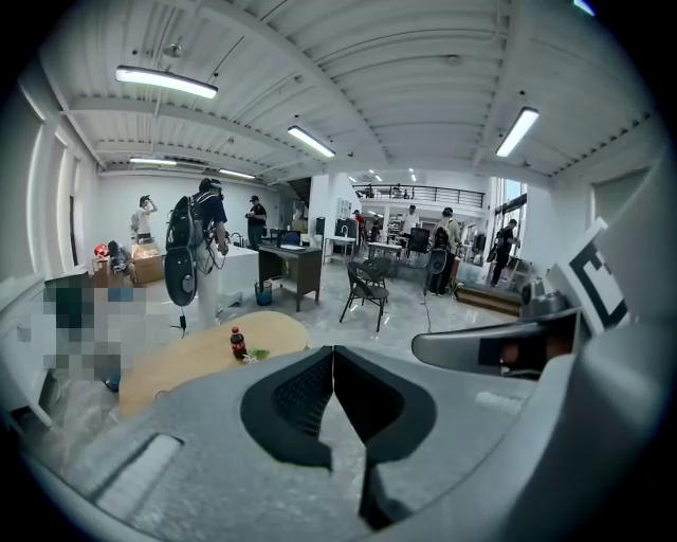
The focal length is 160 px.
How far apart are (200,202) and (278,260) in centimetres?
140.8

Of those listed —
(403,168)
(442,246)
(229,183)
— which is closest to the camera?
(442,246)

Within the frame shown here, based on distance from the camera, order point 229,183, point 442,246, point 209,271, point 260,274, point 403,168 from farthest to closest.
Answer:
1. point 229,183
2. point 403,168
3. point 442,246
4. point 260,274
5. point 209,271

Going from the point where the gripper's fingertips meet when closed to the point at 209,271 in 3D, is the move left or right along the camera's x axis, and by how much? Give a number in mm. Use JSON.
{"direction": "left", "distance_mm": 1103}

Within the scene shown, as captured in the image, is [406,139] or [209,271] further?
[406,139]

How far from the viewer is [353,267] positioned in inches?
73.95

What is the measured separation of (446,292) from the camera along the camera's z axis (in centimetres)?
295.2

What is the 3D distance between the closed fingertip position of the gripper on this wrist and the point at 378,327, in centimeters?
172.3

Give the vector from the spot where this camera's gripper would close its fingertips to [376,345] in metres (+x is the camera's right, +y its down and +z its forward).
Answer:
(0.392, 0.699, 1.339)

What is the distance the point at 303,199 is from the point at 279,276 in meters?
3.908

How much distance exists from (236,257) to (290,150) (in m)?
2.762

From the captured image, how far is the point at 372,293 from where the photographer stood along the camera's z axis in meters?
1.577

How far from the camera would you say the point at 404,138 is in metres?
2.312

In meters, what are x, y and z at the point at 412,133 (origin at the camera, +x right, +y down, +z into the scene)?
(1.332, -2.334, 2.129)

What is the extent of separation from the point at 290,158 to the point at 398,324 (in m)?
4.638

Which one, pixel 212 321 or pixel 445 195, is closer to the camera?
pixel 212 321

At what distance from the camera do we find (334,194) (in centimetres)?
425.8

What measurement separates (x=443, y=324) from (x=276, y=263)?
2533 mm

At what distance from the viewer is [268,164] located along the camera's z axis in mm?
4197

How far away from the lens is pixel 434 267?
8.662 feet

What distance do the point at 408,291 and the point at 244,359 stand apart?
2.942 meters

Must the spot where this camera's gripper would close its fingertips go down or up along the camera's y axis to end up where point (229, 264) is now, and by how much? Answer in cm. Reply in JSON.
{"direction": "up", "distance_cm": 11.8}

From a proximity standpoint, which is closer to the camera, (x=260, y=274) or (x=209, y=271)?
(x=209, y=271)

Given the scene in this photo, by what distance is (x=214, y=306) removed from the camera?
129.1cm

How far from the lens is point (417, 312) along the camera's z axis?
2.120 metres

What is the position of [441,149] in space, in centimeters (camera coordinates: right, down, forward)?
(207.7, -231.9, 235.3)

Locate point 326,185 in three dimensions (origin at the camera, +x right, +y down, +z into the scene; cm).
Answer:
(-27.0, -259.7, 468.8)
